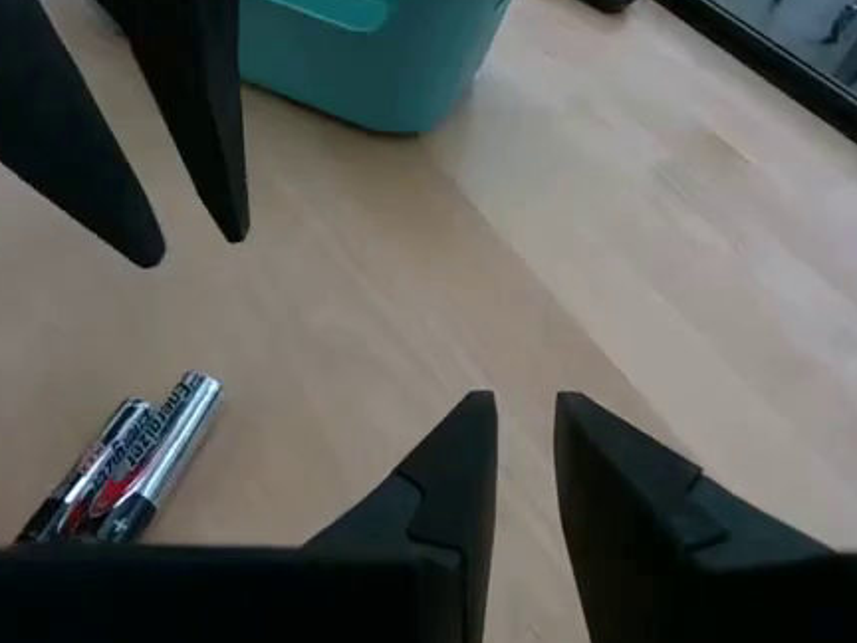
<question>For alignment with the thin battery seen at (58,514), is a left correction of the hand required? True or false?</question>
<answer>True.</answer>
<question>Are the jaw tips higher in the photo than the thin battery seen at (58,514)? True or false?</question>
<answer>True.</answer>
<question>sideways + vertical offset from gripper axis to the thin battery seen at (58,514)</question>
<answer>4.2 in to the left, 1.7 in down.</answer>
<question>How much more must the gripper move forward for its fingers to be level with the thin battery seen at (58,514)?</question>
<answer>1.0 in.</answer>
